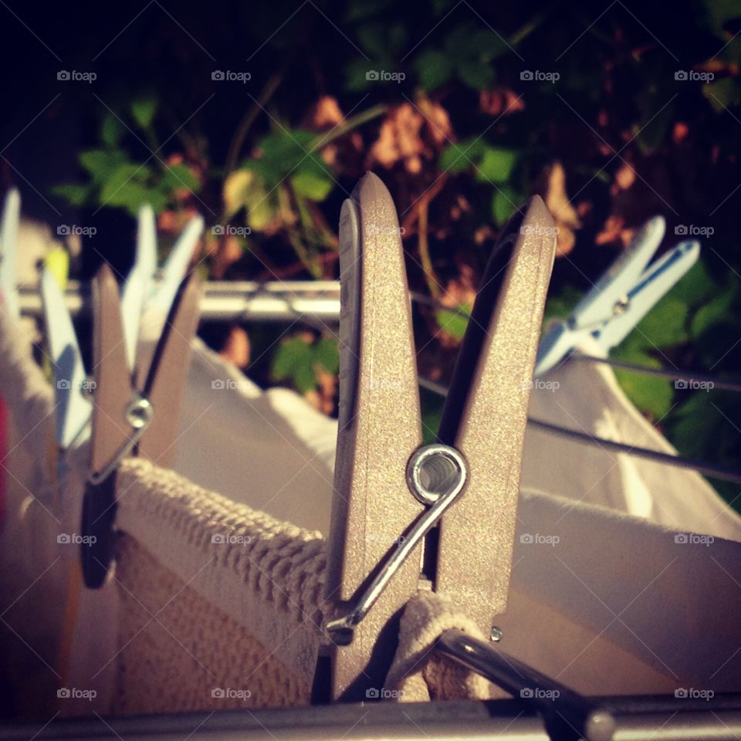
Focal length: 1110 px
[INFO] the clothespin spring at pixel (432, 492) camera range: 0.157 m.
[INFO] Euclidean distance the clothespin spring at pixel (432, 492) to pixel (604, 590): 0.042 m.
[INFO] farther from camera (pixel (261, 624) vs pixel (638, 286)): Pixel (638, 286).
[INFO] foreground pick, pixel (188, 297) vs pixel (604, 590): Pixel (604, 590).
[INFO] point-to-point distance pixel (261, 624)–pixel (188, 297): 0.067 m.
